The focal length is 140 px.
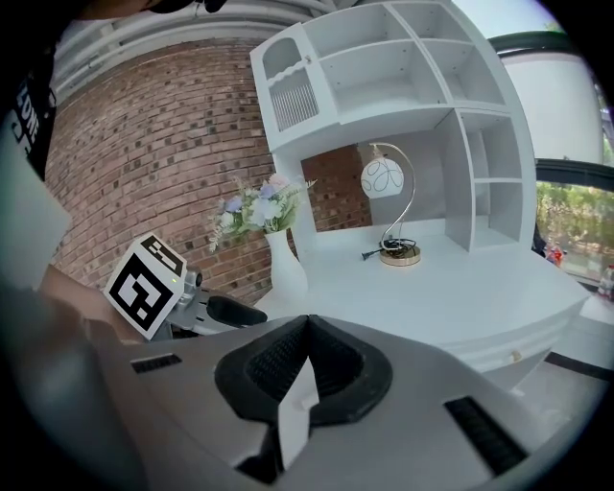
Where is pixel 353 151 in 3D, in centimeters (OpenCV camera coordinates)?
(36.7, -75.9, 104.7)

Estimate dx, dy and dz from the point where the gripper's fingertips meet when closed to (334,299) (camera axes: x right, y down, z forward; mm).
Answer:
(76, 96, 267)

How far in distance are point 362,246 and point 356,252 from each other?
0.068 meters

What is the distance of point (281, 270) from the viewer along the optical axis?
38.3 centimetres

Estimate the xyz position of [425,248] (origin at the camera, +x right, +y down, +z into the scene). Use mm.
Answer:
(474, 18, 498)

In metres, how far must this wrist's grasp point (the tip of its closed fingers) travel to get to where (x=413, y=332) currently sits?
0.255

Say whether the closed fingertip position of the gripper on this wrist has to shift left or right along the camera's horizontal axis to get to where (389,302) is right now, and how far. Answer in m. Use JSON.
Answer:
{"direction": "right", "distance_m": 0.198}

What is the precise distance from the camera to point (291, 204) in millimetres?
398

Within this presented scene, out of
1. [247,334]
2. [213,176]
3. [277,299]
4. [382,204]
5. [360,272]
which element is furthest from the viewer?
[382,204]

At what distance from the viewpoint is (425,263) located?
16.07 inches

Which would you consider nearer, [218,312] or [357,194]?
[218,312]

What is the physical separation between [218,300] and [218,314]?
20 mm

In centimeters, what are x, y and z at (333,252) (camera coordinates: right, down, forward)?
(12.1, 4.1, 70.6)

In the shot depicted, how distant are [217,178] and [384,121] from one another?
0.813 metres

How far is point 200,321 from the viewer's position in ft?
0.399

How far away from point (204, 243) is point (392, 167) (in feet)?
2.917

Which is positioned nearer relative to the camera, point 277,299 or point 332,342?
point 332,342

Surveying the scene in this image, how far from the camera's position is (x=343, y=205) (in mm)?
1071

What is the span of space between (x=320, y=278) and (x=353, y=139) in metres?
0.624

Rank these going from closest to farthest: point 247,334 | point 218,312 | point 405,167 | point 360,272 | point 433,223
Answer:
point 247,334, point 218,312, point 360,272, point 433,223, point 405,167

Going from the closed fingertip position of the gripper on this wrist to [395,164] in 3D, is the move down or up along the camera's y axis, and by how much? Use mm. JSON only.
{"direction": "up", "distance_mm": 290}

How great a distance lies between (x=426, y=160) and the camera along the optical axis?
0.689 metres

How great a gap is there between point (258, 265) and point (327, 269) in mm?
475

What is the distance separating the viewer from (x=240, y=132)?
66.8 cm

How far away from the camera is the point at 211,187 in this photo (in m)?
0.656

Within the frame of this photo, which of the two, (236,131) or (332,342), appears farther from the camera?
(236,131)

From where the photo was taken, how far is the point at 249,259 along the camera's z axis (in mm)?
809
